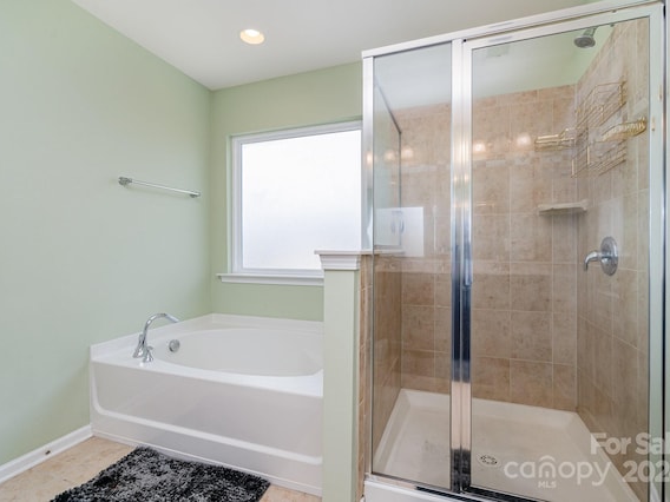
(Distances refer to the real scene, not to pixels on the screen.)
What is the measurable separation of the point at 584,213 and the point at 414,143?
3.27 feet

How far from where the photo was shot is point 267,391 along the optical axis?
1.47 m

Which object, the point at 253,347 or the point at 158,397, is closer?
the point at 158,397

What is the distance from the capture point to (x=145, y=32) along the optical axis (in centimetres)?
205

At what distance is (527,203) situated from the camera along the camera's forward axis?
188 centimetres

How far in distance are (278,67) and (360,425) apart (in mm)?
2461

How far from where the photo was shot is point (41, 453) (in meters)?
1.65

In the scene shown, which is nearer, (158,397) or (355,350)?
(355,350)

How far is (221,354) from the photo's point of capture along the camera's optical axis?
2.47 metres

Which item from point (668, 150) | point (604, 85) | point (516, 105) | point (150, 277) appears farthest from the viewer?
point (150, 277)

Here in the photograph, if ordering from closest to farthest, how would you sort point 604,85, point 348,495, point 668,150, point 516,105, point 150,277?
point 668,150 → point 348,495 → point 604,85 → point 516,105 → point 150,277

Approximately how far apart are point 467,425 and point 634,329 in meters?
0.78

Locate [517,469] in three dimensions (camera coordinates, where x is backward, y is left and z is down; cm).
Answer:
(-148, -84, 101)

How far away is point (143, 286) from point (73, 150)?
3.05ft

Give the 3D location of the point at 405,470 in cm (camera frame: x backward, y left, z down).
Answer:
(-143, -31, 98)

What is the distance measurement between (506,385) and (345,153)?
1.93 meters

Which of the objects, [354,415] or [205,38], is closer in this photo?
[354,415]

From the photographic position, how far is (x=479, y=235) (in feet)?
5.54

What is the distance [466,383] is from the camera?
4.67 feet

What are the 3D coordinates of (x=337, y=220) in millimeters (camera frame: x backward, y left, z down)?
(-2500, -24, -234)

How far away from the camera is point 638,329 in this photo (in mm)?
1248

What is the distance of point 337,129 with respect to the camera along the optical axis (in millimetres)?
2512

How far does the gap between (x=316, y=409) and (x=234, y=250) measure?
178cm
